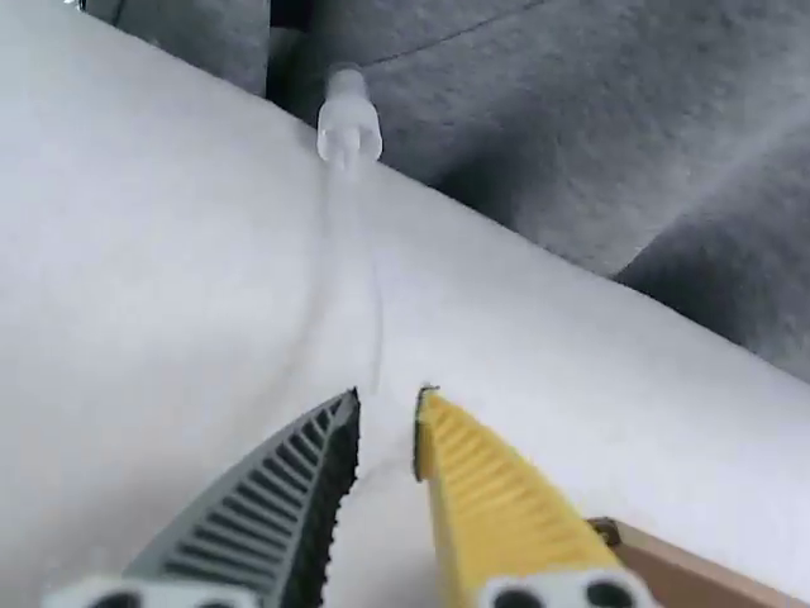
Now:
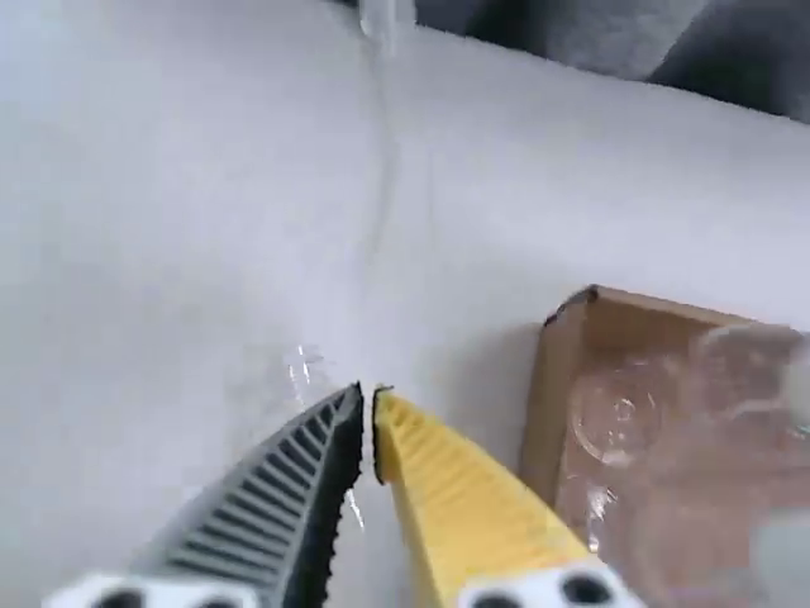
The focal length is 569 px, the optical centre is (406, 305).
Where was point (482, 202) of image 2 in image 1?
[427, 368]
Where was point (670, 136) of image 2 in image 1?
[629, 341]
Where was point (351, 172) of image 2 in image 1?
[270, 297]
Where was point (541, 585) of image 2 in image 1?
on the gripper
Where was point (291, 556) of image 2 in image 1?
on the gripper
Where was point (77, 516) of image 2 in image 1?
out of view
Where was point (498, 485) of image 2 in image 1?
on the gripper
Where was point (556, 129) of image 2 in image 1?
[516, 306]
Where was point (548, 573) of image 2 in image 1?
on the gripper
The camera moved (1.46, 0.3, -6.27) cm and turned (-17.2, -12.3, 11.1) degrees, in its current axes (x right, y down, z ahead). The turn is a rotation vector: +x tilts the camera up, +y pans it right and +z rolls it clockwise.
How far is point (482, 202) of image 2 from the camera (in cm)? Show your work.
Match in image 1: (427, 368)
Lens distortion: small
With the camera's turn undone = (427, 368) rotated by (17.2, 12.3, -11.1) degrees = (549, 177)
Disparity in x = 549 - 482 = 67 px
Pixels from centre = 549 - 406 = 143 px
Depth = (focal length * move right - pixels from centre * move ahead) / disparity = (569 * 1.46 - 143 * (-6.27)) / 67 = (830.74 - (-896.61)) / 67 = 1727.35 / 67 = 25.8 cm
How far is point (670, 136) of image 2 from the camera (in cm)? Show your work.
Match in image 1: (629, 341)
Lens distortion: small
With the camera's turn undone = (629, 341) rotated by (17.2, 12.3, -11.1) degrees = (784, 96)
Disparity in x = 784 - 670 = 114 px
Pixels from centre = 784 - 406 = 378 px
Depth = (focal length * move right - pixels from centre * move ahead) / disparity = (569 * 1.46 - 378 * (-6.27)) / 114 = (830.74 - (-2370.06)) / 114 = 3200.8 / 114 = 28.1 cm
